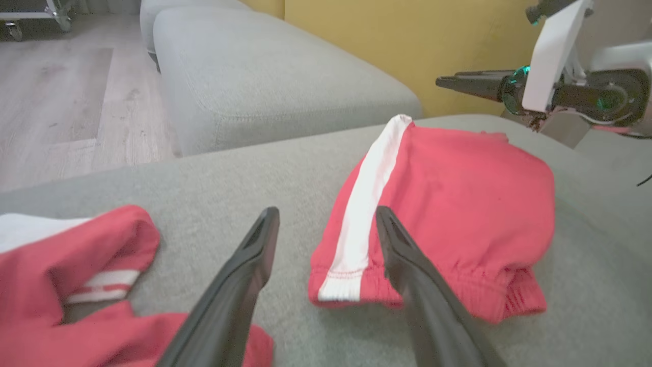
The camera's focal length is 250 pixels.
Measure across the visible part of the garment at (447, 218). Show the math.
True size ≈ 14.5 cm
Edge pixels: (333, 207), (553, 230)
Size in pixels = √((553 - 333)² + (230 - 207)²) = 221 px
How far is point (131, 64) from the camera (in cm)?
136.4
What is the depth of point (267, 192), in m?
0.218
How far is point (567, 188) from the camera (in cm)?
30.7
